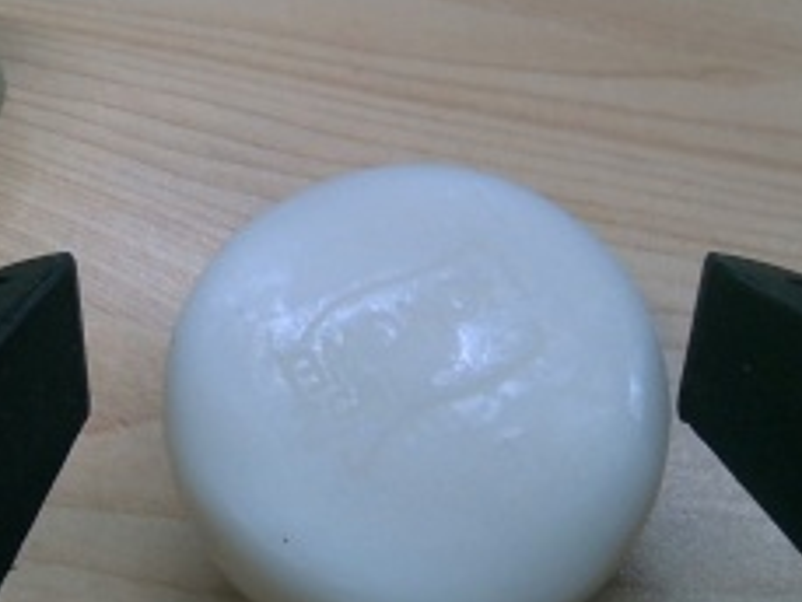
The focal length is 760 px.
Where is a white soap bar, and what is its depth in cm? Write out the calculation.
Pixel: (418, 383)
Edge pixels: (196, 518), (642, 307)
Size in pixels = sqrt((642 - 196)^2 + (518 - 307)^2) = 493 px
Physical size: about 6.2 cm
Depth = focal length * physical size / size in pixels = 760 * 6.2 / 493 = 9.6 cm
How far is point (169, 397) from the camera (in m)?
0.10
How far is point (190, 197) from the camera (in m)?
0.15
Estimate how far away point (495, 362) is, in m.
0.09
